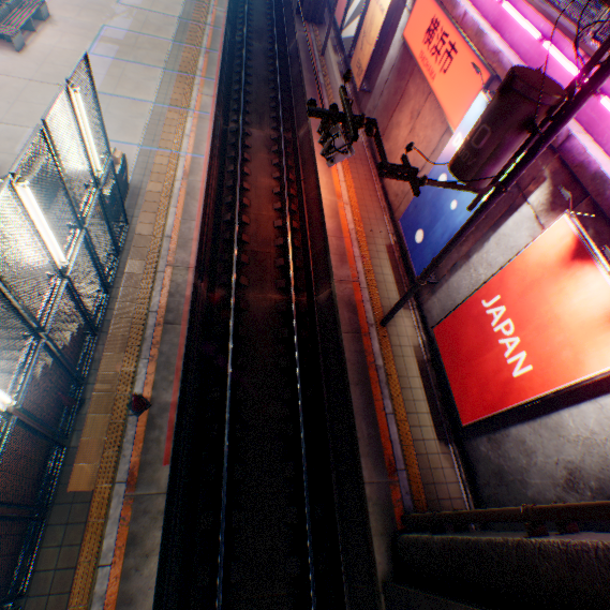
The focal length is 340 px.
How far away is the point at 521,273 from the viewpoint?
22.7 ft

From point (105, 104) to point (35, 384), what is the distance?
1228 centimetres

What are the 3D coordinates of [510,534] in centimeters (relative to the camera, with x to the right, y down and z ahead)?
(318, 355, 550)

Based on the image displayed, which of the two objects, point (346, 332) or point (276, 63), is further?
point (276, 63)

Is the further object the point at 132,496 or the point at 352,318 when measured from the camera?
the point at 352,318

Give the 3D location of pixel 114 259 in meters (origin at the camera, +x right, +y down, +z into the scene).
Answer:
(-5.54, -1.31, 9.75)

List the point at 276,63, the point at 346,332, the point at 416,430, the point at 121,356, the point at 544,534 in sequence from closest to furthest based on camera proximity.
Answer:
the point at 544,534
the point at 121,356
the point at 416,430
the point at 346,332
the point at 276,63

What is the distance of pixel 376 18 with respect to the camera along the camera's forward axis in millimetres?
14679

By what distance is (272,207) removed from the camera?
14.4m

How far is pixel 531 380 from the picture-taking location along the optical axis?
6.58 meters

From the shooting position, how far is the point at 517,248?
7.85 meters

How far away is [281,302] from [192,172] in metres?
6.00

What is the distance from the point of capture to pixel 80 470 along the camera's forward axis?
709 centimetres

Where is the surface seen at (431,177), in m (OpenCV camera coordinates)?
(3.68, -3.75, 10.06)

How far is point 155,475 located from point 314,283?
7630 mm

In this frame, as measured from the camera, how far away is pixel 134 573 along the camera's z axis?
6.51m

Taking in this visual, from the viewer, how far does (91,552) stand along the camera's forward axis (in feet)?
21.2

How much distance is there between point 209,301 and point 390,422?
6.78 m

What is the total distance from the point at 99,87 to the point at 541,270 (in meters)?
17.2

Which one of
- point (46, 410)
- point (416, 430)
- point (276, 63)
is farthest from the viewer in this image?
point (276, 63)

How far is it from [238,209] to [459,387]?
9.89 metres

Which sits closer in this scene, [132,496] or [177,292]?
[132,496]

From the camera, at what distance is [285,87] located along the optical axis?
66.0 ft
